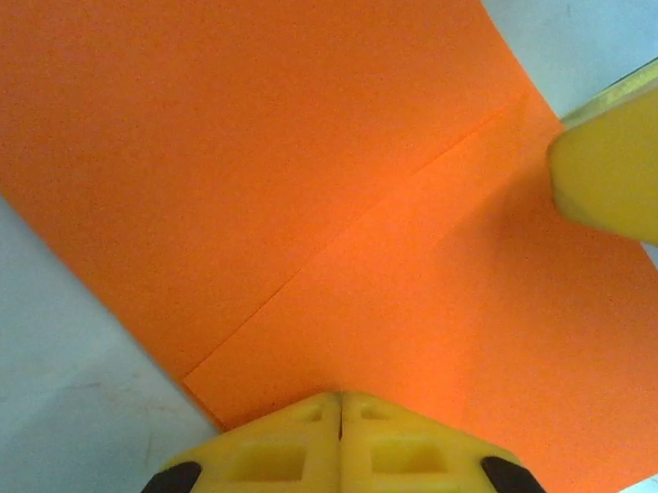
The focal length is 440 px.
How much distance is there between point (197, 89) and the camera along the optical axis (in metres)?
0.076

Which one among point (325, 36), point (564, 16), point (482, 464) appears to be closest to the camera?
point (482, 464)

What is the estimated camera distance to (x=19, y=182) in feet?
0.216

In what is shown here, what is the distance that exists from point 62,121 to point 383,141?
0.194 feet

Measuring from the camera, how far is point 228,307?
8.2 centimetres

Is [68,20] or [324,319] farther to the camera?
[324,319]

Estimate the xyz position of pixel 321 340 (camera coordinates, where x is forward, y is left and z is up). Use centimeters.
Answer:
(9.1, 0.2, -1.9)

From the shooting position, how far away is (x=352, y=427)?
73 millimetres

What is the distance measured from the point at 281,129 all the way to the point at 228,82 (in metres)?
0.013

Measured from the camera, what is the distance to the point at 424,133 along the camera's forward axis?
99 millimetres

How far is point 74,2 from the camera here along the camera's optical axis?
0.067m

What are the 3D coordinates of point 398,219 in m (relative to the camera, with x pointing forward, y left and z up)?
(0.098, -0.015, 0.006)

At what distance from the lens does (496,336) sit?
112 millimetres

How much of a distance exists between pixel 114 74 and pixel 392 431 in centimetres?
7.3

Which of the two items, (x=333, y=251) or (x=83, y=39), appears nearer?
(x=83, y=39)

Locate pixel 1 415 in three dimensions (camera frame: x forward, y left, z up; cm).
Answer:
(6.7, 5.0, -2.6)

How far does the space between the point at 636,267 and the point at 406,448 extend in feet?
0.325

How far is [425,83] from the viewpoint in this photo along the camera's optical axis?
98 mm

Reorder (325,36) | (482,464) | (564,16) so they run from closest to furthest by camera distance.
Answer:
(482,464)
(325,36)
(564,16)

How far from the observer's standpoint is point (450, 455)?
6.4 centimetres
